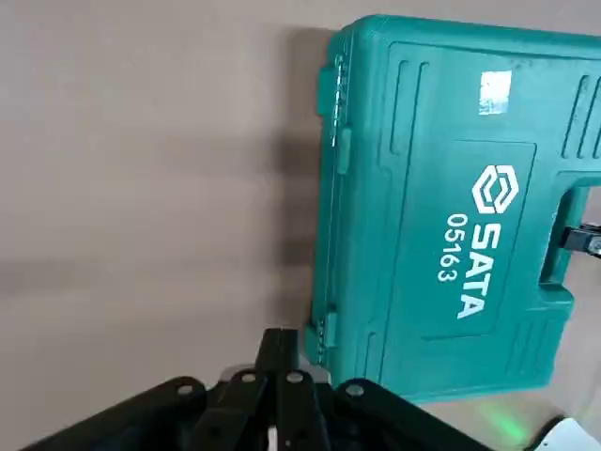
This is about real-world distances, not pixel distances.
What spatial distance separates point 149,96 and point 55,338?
0.784 feet

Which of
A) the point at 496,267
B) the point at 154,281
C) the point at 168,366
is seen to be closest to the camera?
the point at 496,267

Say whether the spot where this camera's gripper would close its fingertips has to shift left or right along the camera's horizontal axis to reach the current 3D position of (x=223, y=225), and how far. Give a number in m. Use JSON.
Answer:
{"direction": "left", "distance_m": 0.070}

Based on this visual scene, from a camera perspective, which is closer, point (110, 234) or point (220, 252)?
point (110, 234)

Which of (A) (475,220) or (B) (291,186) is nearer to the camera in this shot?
(A) (475,220)

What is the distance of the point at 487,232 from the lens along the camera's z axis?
0.308 metres

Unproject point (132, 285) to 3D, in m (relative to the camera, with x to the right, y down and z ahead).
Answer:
(-0.163, 0.052, 0.350)

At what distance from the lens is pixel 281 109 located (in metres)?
0.343

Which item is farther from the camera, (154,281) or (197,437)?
(154,281)

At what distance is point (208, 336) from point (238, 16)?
12.27 inches

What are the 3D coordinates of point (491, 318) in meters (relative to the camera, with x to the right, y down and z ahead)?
(0.177, 0.082, 0.338)

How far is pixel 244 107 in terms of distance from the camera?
0.331 meters

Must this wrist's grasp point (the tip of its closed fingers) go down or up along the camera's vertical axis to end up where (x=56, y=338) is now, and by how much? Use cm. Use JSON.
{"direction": "down", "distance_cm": 5.0}

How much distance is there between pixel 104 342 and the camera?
0.355 m

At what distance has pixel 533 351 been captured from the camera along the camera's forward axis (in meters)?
0.360

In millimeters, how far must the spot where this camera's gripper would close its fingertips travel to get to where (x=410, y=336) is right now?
205

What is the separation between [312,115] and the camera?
35.5 cm

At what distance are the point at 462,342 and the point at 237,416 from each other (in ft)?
1.018

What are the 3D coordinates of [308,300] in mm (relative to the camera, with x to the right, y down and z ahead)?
(7, 80, 421)

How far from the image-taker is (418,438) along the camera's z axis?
0.083 metres

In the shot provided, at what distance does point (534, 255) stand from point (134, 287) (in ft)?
1.223

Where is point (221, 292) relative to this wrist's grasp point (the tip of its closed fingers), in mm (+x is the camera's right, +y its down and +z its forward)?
(-77, 15, 228)

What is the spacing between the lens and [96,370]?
35.9cm

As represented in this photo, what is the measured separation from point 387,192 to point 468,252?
95 millimetres

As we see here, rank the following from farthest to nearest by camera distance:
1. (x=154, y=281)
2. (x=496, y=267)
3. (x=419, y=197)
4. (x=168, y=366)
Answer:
1. (x=168, y=366)
2. (x=154, y=281)
3. (x=496, y=267)
4. (x=419, y=197)

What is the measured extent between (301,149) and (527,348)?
297mm

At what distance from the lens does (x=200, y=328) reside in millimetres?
387
